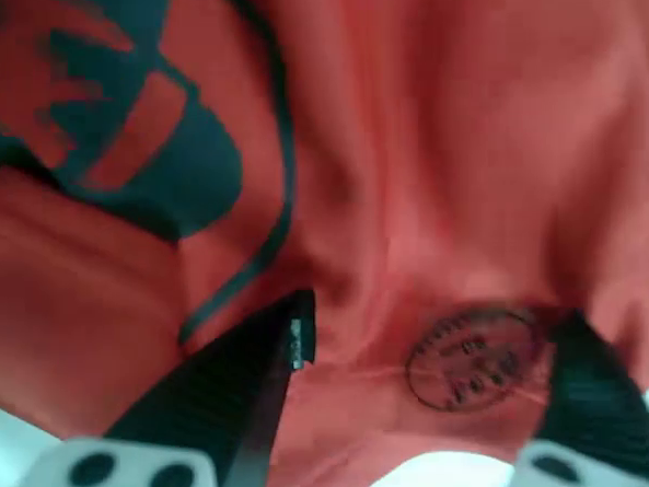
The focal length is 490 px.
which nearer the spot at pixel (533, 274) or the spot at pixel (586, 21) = The spot at pixel (586, 21)
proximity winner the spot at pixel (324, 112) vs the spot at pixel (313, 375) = The spot at pixel (324, 112)
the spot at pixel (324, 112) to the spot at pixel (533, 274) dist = 6 centimetres
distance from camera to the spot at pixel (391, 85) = 11 centimetres
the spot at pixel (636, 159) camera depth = 10 centimetres
